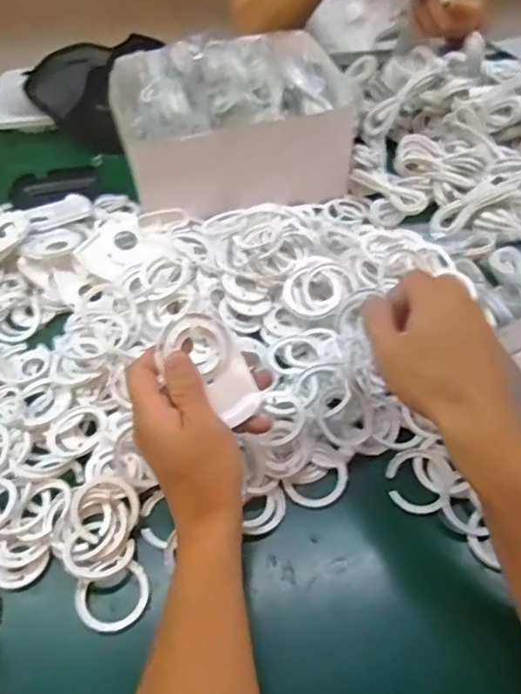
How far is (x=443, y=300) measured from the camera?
1.193 feet

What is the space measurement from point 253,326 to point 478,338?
0.228 meters

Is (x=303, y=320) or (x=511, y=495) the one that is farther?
(x=303, y=320)

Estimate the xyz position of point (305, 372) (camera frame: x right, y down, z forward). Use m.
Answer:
(0.038, 0.023, 0.482)

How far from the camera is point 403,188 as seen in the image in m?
0.641

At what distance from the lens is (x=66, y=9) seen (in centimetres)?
154.5

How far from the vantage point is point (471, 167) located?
64.6 cm

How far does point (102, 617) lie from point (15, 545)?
0.089m

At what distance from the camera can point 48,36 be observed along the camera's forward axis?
62.13 inches

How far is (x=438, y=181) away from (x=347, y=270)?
0.200 metres

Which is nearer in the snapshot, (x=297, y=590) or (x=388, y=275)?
(x=297, y=590)

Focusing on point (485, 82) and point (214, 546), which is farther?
point (485, 82)

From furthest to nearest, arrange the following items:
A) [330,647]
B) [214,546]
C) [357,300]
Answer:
[357,300], [330,647], [214,546]

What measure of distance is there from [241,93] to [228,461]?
1.477 feet

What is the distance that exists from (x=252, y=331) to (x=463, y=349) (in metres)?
0.229

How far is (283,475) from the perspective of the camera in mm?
440

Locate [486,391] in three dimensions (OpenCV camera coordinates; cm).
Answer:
(13.6, 2.7, 33.9)

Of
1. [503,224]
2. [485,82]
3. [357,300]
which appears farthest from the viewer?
[485,82]

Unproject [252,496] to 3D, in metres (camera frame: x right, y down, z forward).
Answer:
(-0.006, 0.118, 0.438)

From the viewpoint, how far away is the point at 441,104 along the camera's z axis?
693mm

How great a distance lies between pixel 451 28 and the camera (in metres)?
0.708

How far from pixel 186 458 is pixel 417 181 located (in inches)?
17.44

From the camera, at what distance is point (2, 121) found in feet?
2.526
